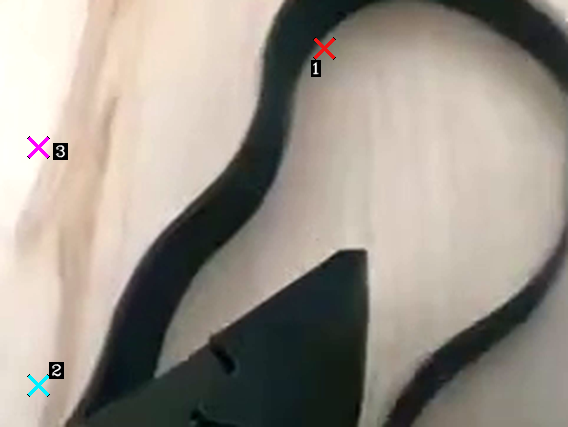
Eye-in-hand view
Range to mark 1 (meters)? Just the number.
0.138
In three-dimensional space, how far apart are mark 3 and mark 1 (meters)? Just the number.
0.054
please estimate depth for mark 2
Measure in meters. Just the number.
0.130
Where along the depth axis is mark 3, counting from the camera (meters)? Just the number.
0.147
